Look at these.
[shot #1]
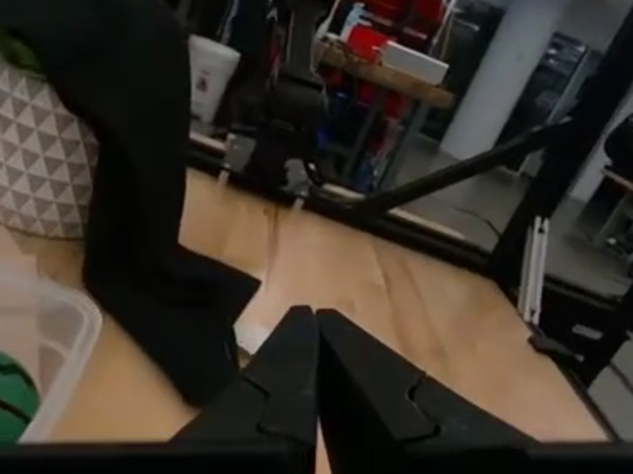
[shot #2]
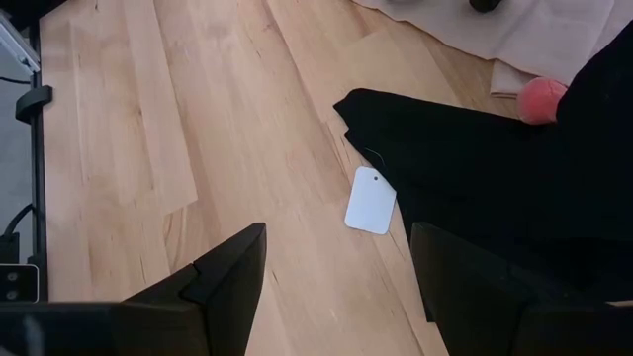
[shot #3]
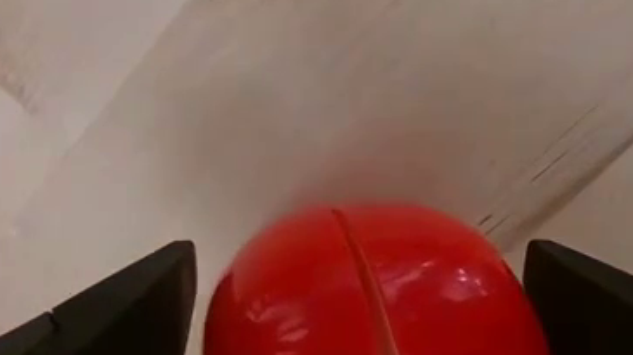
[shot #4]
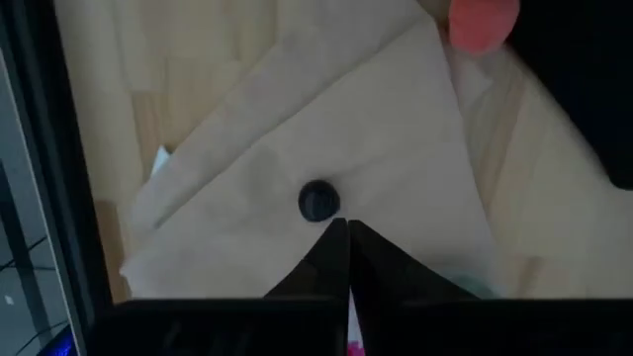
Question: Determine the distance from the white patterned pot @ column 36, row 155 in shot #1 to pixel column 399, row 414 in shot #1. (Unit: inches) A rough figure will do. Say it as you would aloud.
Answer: Seventeen inches

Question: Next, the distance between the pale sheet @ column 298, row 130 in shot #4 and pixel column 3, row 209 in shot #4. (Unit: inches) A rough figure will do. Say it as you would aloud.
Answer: Eight inches

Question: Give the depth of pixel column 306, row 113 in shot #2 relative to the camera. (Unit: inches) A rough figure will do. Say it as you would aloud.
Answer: Twelve inches

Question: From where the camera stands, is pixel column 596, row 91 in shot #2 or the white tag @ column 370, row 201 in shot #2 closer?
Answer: Pixel column 596, row 91 in shot #2

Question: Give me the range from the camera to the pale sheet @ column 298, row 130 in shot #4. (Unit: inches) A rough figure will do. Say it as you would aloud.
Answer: Seven inches

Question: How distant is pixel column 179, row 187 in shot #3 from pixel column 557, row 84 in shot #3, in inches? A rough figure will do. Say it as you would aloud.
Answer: Four inches

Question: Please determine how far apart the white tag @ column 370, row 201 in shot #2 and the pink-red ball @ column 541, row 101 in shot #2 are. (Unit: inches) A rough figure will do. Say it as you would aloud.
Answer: Five inches

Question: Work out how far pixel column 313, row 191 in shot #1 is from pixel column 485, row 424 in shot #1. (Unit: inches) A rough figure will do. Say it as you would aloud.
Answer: Twenty-eight inches

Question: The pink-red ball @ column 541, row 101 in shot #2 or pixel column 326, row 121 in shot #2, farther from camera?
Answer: Pixel column 326, row 121 in shot #2

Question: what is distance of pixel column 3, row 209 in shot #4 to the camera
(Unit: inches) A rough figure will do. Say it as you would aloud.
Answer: Eight inches

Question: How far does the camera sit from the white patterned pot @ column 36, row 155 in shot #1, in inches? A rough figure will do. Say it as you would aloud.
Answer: Sixteen inches

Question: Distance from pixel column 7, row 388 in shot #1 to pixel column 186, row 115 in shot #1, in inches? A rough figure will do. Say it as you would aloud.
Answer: Eleven inches

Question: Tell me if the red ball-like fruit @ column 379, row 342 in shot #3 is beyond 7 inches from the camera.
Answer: No

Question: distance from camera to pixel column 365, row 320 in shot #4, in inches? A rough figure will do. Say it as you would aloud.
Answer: Three inches

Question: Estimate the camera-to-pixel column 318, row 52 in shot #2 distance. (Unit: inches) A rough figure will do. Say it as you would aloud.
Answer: Thirteen inches

